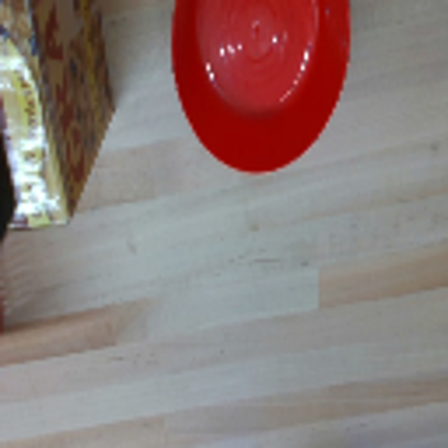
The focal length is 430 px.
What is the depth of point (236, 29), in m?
0.326
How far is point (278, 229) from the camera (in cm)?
37.6
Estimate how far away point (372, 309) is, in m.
0.405
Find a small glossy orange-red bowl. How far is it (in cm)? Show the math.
Pixel: (260, 82)
Edges: (180, 85), (341, 85)
Apparent size = 341 - 180 = 161 px
Actual size ≈ 11.4 cm
Distance = focal length * actual size / apparent size = 430 * 11.4 / 161 = 30.4 cm
